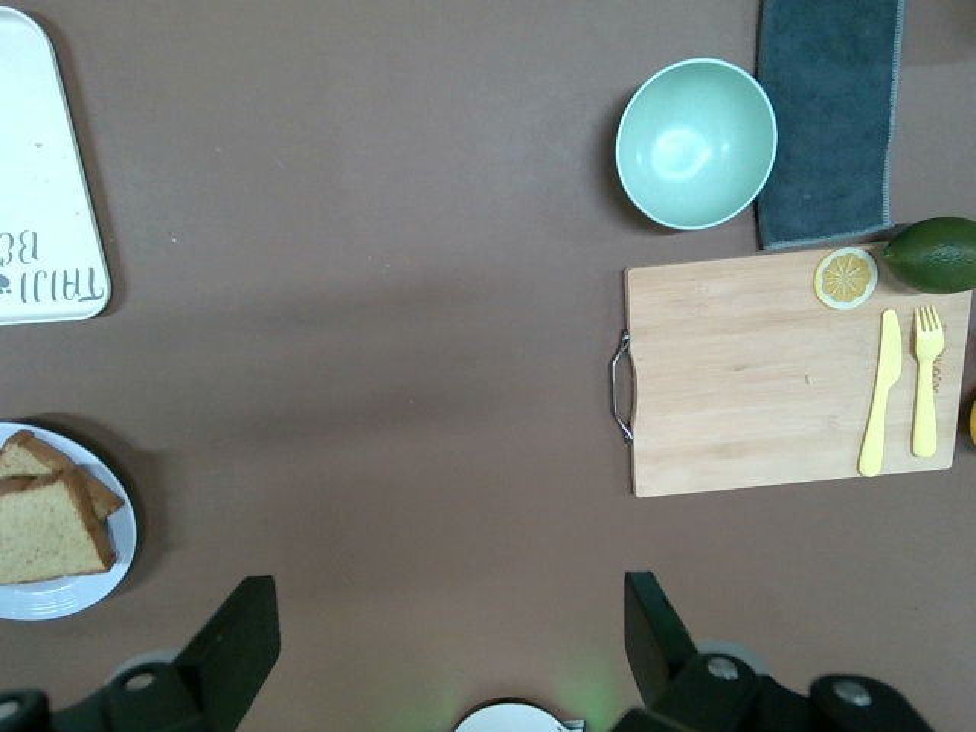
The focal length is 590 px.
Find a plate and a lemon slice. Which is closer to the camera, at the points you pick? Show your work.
Plate: pixel (52, 598), depth ≈ 62.4 cm
Lemon slice: pixel (845, 278), depth ≈ 54.9 cm
Comparison: 54.9 < 62.4
Closer: lemon slice
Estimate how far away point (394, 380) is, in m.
0.587
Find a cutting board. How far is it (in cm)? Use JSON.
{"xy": [754, 377], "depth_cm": 57.7}
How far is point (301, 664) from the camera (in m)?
0.677
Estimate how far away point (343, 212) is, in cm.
54.5
